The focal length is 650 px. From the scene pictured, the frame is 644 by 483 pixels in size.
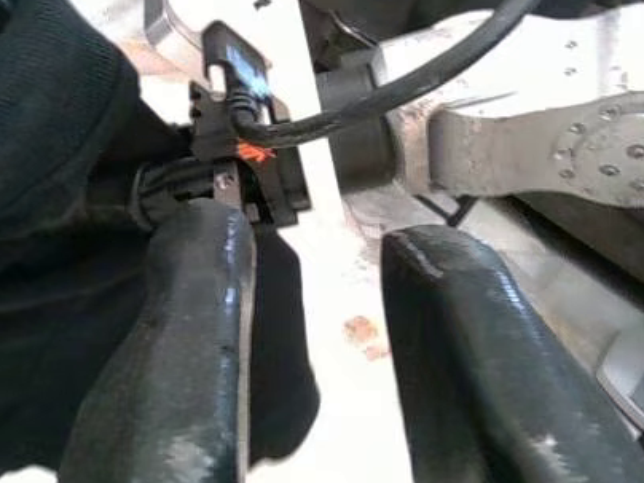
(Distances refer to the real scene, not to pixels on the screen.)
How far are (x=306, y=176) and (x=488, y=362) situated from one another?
6.02 inches

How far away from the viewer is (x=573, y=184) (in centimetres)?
22.9

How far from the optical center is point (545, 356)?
2.61 inches

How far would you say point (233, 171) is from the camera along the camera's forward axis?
7.53 inches

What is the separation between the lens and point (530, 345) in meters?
0.067

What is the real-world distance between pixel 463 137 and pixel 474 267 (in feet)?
0.499

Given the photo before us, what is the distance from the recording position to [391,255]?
0.311 ft

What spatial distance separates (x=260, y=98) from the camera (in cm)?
18.5

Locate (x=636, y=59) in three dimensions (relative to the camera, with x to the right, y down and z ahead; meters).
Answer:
(0.098, -0.057, 0.206)

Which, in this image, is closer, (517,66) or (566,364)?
(566,364)

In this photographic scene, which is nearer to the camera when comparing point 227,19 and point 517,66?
point 227,19

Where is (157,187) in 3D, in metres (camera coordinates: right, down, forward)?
(-0.050, -0.016, 0.189)

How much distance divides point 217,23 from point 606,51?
4.90 inches

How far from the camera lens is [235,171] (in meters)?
0.192

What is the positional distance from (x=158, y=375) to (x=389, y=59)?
188mm

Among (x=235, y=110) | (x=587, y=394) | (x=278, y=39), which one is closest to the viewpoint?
(x=587, y=394)

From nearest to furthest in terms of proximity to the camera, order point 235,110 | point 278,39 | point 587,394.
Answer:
1. point 587,394
2. point 235,110
3. point 278,39

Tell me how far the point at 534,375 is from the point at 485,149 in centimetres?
17.0

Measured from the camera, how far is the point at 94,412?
2.41 inches

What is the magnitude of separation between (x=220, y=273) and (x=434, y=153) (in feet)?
0.559

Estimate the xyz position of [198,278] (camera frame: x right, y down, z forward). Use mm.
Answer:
(-14, 4, 71)

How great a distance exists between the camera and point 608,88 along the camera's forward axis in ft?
0.676
